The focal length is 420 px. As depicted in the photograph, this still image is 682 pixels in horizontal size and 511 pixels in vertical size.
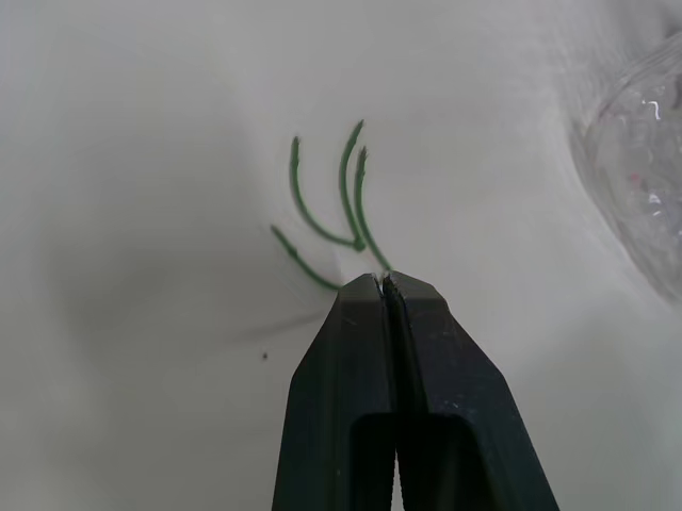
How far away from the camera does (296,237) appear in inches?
5.17

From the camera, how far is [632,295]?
9.50 inches

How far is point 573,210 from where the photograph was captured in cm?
22.9

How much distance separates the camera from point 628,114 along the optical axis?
293 mm

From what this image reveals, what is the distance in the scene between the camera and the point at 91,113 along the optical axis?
0.352 ft

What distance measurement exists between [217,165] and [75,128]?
0.04 m

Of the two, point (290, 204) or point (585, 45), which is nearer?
point (290, 204)

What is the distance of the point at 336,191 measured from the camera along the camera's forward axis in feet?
0.47

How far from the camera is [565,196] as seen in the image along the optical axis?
0.23 metres

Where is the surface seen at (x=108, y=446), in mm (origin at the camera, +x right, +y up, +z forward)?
(-52, -42, 92)

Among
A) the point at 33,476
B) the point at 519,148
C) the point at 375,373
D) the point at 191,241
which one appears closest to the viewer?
the point at 375,373

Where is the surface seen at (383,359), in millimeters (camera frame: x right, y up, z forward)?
(6, -16, 65)

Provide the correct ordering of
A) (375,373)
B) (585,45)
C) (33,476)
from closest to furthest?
(375,373) < (33,476) < (585,45)

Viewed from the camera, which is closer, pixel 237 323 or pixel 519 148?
pixel 237 323

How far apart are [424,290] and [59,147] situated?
0.09 metres

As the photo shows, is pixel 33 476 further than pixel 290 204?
No

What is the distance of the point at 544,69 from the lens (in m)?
0.25

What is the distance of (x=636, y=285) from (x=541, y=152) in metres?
0.10

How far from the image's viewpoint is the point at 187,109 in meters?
0.12

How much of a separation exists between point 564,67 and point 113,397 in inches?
11.69

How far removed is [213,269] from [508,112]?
17.7cm

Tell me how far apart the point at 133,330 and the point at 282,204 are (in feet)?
0.18

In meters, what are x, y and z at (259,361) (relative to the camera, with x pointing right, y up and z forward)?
(-0.022, -0.029, 0.113)
